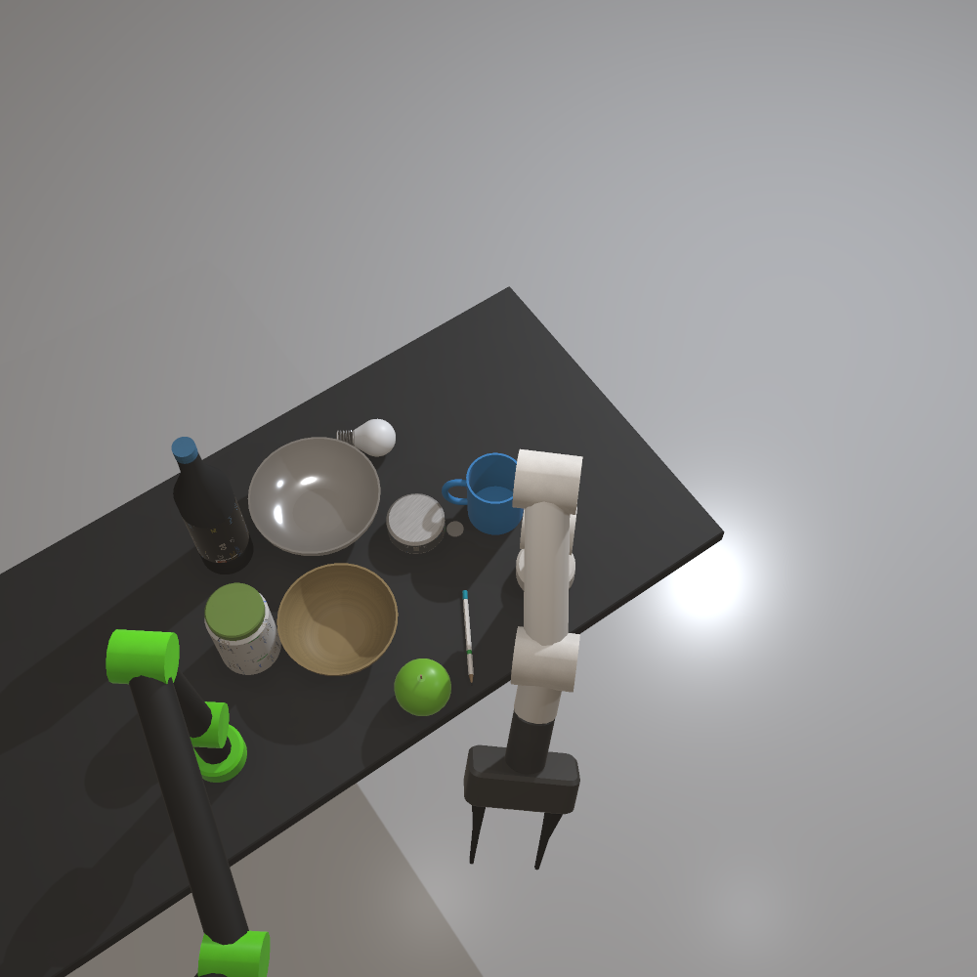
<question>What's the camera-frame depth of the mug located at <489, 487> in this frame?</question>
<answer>approximately 1.93 meters</answer>
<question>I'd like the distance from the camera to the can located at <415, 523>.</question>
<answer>approximately 1.86 meters</answer>
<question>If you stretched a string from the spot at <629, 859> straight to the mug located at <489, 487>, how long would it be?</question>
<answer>approximately 0.86 meters</answer>
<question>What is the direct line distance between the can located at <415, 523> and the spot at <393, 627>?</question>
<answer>approximately 0.17 meters</answer>
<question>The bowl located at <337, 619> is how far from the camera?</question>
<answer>approximately 1.83 meters</answer>
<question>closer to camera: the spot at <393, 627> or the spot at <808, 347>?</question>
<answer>the spot at <393, 627></answer>
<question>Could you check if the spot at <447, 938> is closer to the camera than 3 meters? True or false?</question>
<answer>true</answer>
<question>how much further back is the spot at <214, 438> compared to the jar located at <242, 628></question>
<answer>approximately 1.13 meters</answer>
